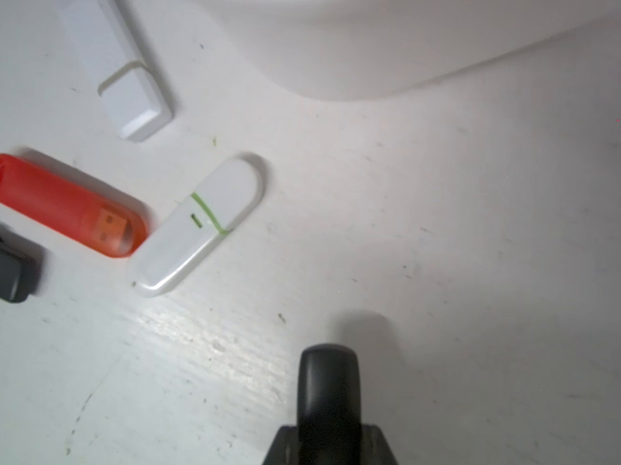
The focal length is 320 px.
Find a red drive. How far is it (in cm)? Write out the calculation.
Position in the image: (89, 218)
Opposite edges: (52, 228), (74, 183)
Apparent size = √((74 - 52)² + (228 - 183)²) = 50 px
True size ≈ 1.7 cm
Depth = focal length × true size / apparent size = 320 × 1.7 / 50 = 10.9 cm
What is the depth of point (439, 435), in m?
0.109
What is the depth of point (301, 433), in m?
0.089
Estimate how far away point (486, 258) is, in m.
0.102
